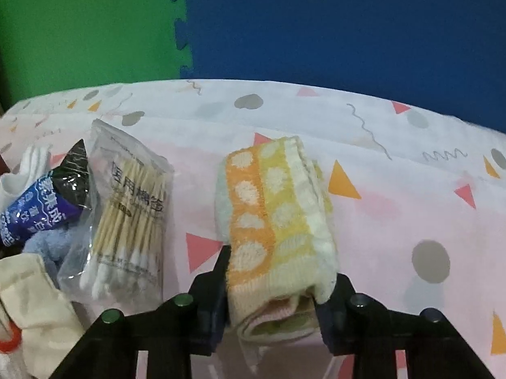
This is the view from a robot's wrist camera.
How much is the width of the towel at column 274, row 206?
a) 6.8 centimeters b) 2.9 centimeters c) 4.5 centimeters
c
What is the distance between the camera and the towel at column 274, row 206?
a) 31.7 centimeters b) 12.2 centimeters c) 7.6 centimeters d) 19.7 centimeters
b
